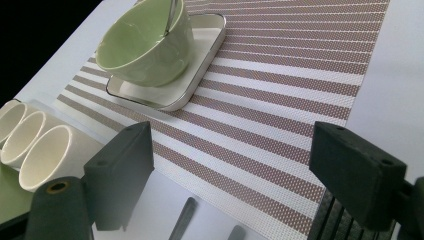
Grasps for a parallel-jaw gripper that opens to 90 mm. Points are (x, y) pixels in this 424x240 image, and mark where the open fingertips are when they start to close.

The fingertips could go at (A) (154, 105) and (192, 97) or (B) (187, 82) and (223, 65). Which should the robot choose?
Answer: B

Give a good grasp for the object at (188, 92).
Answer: [[191, 77], [207, 93]]

